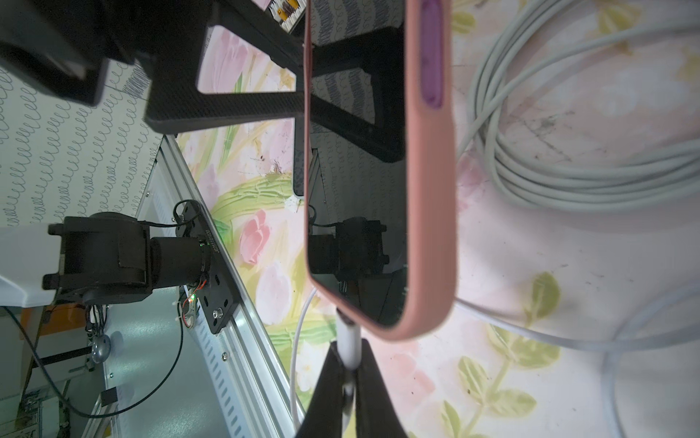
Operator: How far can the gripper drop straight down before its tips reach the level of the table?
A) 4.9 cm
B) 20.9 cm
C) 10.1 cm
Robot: C)
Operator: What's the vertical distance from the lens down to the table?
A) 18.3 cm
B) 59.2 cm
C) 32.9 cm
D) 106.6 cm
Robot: A)
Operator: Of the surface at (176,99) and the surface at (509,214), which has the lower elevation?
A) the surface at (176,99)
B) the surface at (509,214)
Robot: B)
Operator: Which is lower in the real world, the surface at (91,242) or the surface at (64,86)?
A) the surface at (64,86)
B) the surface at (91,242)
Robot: B)
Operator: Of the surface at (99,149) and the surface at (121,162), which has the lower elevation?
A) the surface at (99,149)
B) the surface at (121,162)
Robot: B)
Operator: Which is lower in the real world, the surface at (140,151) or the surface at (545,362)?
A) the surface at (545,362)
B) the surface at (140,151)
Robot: A)
